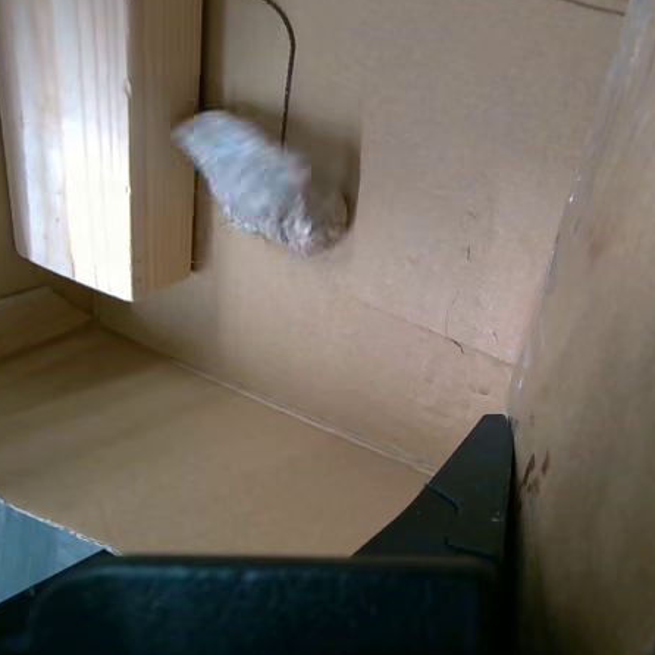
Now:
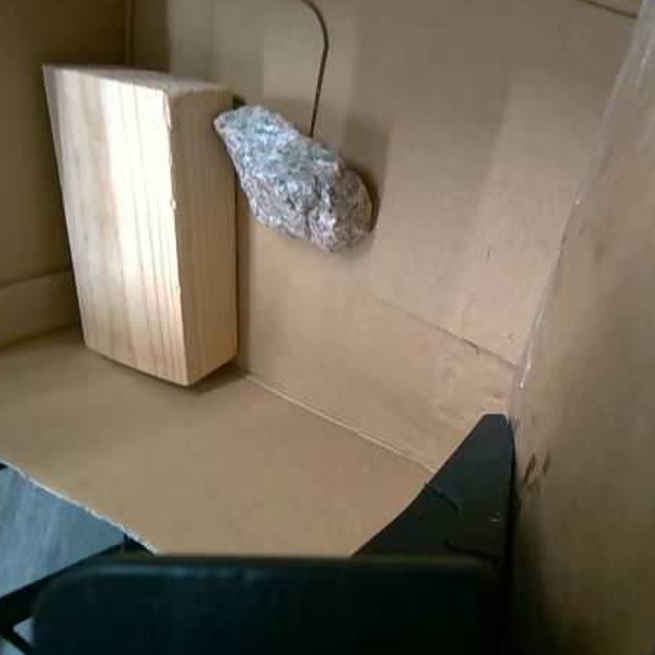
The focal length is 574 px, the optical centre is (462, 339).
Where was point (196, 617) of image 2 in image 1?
on the gripper
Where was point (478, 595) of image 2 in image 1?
on the gripper
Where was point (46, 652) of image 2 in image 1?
on the gripper
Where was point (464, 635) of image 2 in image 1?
on the gripper
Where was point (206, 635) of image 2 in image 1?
on the gripper
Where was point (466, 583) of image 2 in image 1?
on the gripper
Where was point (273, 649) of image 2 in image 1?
on the gripper
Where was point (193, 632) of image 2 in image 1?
on the gripper
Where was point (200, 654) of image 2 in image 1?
on the gripper
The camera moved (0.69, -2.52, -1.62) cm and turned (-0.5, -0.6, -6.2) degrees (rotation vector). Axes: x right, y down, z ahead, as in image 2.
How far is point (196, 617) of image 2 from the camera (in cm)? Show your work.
In image 1: it moves with the camera, so can't triangulate
Depth: about 3.5 cm
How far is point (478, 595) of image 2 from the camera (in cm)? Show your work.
In image 1: it moves with the camera, so can't triangulate
Depth: about 3.5 cm
